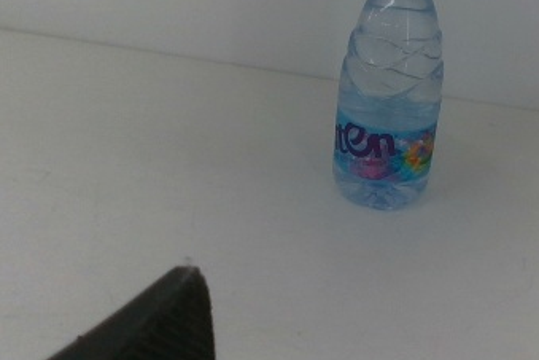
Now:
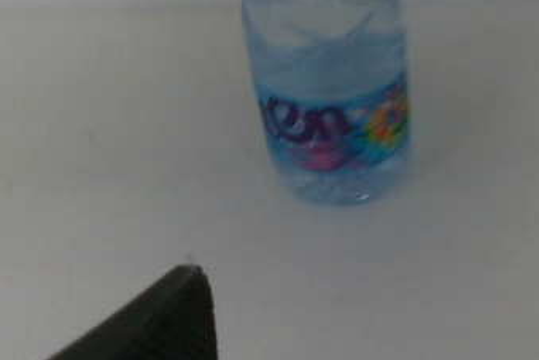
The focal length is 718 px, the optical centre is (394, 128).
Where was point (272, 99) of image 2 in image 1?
[349, 124]
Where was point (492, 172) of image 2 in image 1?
[479, 210]
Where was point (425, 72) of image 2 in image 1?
[441, 142]
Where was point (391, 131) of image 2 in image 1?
[420, 161]
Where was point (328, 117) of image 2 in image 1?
[383, 141]
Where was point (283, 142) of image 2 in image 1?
[348, 155]
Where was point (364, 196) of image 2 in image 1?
[392, 204]
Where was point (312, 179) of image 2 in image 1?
[361, 184]
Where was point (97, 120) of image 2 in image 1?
[208, 130]
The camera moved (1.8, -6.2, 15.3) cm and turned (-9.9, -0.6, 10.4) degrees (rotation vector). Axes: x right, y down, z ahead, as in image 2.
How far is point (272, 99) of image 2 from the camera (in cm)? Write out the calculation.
In image 1: (349, 124)
Lens distortion: small
With the camera's turn undone = (349, 124) rotated by (9.9, 0.6, -10.4) degrees = (345, 7)
Disparity in y = 7 - 99 = -92 px
Pixels from centre = 7 - 128 = -121 px
Depth = (focal length * move down - pixels from centre * move ahead) / disparity = (718 * (-6.2) - (-121) * 15.3) / (-92) = (-4451.6 - (-1851.3)) / (-92) = -2600.3 / (-92) = 28.3 cm
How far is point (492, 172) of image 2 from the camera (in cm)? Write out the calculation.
In image 1: (479, 210)
Lens distortion: small
With the camera's turn undone = (479, 210) rotated by (9.9, 0.6, -10.4) degrees = (489, 69)
Disparity in y = 69 - 172 = -103 px
Pixels from centre = 69 - 128 = -59 px
Depth = (focal length * move down - pixels from centre * move ahead) / disparity = (718 * (-6.2) - (-59) * 15.3) / (-103) = (-4451.6 - (-902.7)) / (-103) = -3548.9 / (-103) = 34.5 cm
